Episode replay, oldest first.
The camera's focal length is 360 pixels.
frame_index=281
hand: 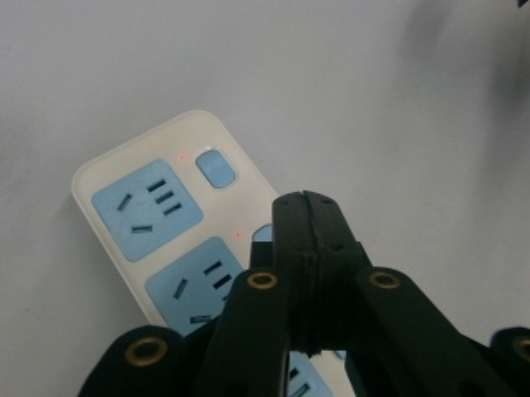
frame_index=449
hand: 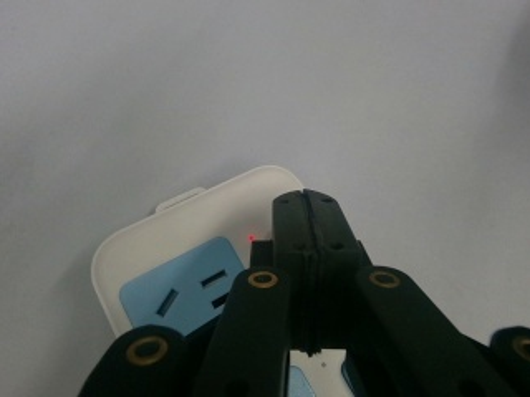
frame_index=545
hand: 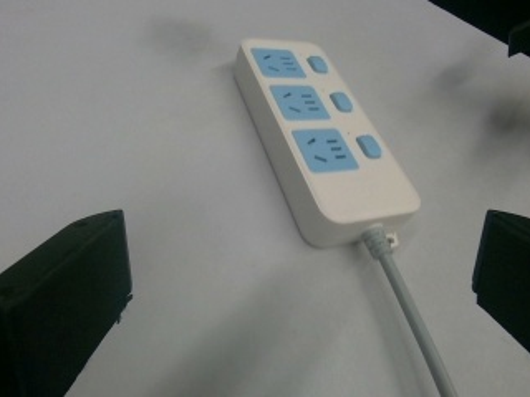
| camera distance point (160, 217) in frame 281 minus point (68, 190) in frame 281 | -3.0 centimetres |
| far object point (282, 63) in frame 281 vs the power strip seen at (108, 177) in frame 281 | point (282, 63) in frame 281 |
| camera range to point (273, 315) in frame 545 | 17.8 centimetres |
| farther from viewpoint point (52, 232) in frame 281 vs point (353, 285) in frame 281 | point (52, 232) in frame 281 |
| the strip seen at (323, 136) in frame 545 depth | 22.2 centimetres |
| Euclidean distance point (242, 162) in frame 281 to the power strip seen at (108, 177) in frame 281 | 5.6 centimetres |
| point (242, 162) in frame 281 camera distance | 16.0 centimetres |
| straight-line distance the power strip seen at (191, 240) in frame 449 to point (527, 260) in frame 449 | 15.4 centimetres |
